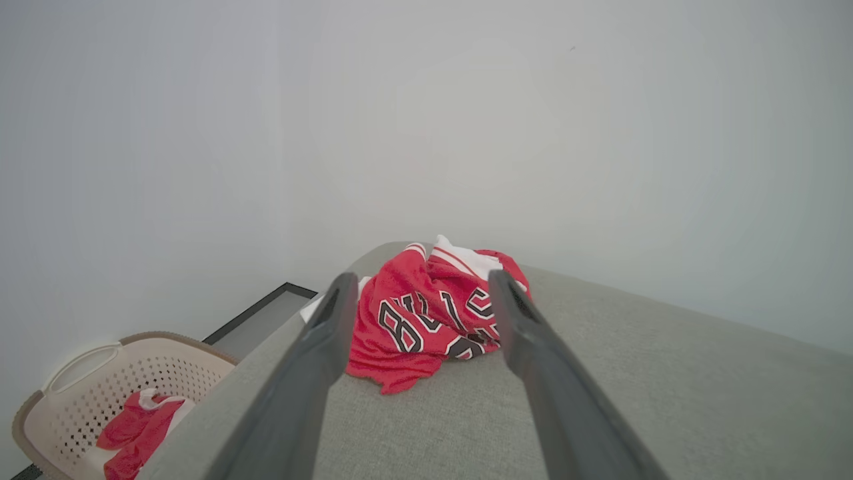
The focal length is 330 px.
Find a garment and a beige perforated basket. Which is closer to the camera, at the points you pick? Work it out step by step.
Garment: at (424, 317), depth ≈ 30.1 cm
Beige perforated basket: at (155, 359), depth ≈ 53.8 cm
Comparison: 30.1 < 53.8
Answer: garment
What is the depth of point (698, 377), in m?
0.294
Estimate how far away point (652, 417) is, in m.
0.259
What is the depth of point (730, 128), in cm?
50.0
